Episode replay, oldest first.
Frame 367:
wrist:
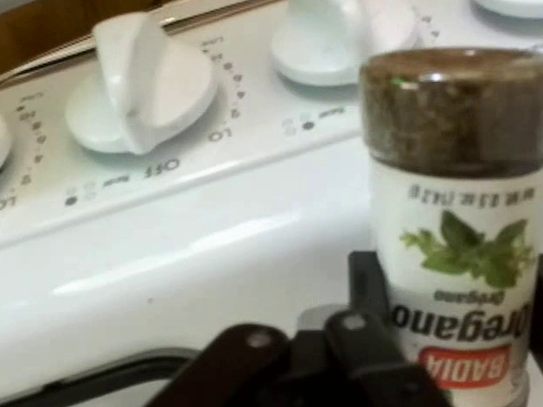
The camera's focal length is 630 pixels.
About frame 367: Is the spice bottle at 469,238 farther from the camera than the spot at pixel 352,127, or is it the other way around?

spot at pixel 352,127

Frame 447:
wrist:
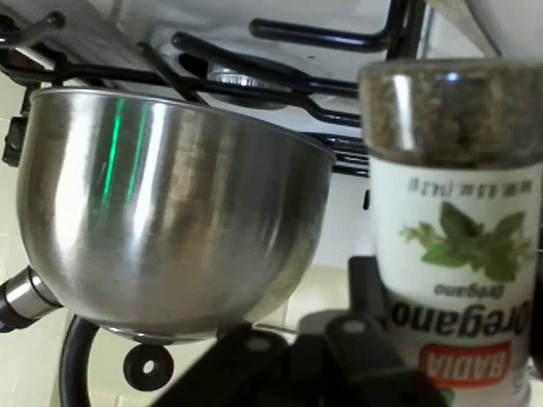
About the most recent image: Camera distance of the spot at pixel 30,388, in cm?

72.9

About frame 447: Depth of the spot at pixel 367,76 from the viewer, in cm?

13.6

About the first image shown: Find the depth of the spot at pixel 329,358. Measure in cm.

12.0

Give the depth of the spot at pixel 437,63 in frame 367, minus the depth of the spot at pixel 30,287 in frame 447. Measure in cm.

-31.4

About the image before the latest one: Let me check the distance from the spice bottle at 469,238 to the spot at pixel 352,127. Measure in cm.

7.2

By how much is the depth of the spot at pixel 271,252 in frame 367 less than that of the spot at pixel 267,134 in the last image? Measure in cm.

18.4

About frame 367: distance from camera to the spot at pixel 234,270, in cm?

17.6

